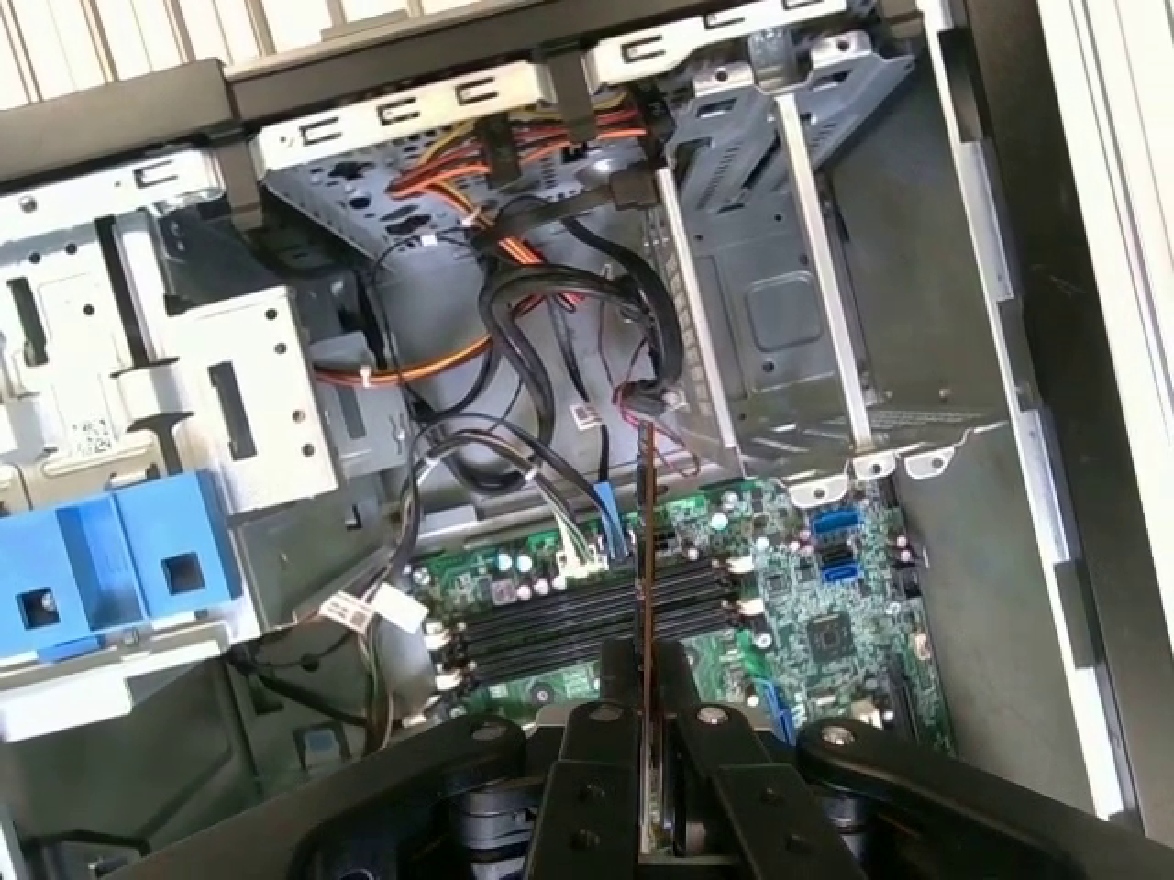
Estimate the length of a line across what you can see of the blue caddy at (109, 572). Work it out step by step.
Actual size: about 3.9 cm
Edge pixels: (91, 497), (123, 629)
Size in pixels = sqrt((123 - 91)^2 + (629 - 497)^2) = 136 px
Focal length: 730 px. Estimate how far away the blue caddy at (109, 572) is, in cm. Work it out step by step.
Distance from the camera = focal length * actual size / size in pixels = 730 * 3.9 / 136 = 20.9 cm
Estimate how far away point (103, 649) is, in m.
0.213
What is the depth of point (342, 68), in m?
0.194
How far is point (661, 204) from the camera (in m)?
0.223
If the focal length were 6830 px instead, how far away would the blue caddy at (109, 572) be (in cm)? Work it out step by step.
Distance from the camera = focal length * actual size / size in pixels = 6830 * 3.9 / 136 = 195.9 cm
